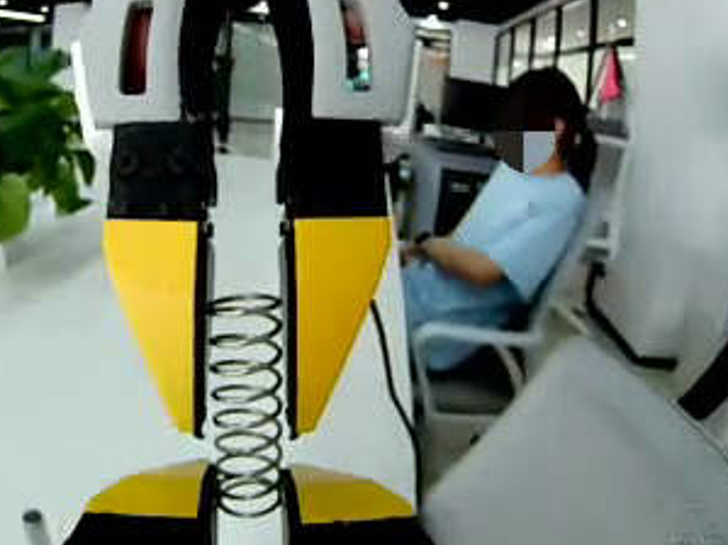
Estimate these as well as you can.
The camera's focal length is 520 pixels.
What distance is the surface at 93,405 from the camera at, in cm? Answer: About 37.3 cm from the camera.
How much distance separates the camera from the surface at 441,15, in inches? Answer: Estimated at 232.4 in.
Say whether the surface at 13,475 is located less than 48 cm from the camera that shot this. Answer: yes
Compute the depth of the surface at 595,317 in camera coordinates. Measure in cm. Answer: 292.3 cm, roughly.
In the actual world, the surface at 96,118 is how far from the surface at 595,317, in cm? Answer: About 321.3 cm.
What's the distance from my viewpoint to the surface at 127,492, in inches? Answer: About 3.3 in.
